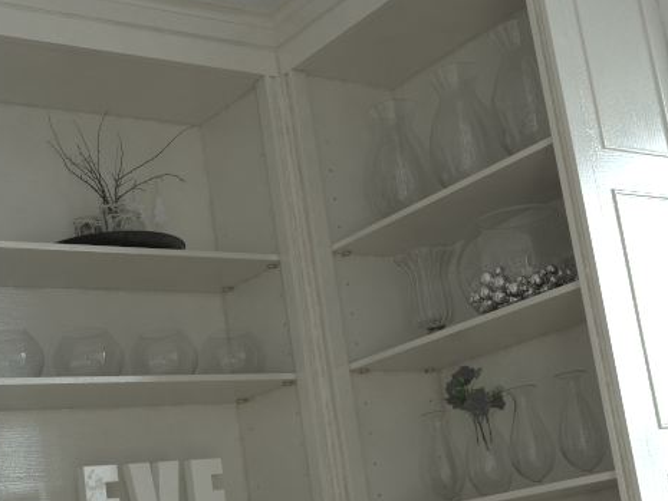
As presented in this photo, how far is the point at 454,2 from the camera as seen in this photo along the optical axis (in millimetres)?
3266

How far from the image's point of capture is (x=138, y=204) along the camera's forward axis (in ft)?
11.9

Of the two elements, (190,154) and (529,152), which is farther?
(190,154)

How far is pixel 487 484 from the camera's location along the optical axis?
313cm

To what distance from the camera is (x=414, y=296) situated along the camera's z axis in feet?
10.8

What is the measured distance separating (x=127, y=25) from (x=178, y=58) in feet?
0.53

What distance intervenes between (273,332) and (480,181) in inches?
31.4

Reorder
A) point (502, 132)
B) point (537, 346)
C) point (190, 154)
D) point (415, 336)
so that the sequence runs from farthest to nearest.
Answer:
point (190, 154), point (415, 336), point (537, 346), point (502, 132)

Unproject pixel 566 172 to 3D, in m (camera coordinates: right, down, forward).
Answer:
(0.49, -0.16, 2.71)

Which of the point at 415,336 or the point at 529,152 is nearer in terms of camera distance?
the point at 529,152

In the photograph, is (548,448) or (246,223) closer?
(548,448)

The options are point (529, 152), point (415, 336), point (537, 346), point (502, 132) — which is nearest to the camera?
point (529, 152)

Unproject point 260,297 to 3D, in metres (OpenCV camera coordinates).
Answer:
(-0.20, 0.13, 3.54)

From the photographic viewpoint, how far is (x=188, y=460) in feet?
11.4

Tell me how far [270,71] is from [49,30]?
2.16 feet

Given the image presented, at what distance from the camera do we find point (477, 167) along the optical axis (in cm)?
319

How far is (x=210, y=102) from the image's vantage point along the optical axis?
367cm

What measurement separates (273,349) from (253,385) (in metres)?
0.16

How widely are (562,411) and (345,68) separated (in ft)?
3.90

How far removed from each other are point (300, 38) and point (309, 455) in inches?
44.4

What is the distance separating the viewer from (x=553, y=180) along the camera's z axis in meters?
3.08

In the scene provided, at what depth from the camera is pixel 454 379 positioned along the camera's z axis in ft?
10.6

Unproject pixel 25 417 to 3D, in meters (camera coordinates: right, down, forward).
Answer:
(-0.79, 0.43, 3.22)
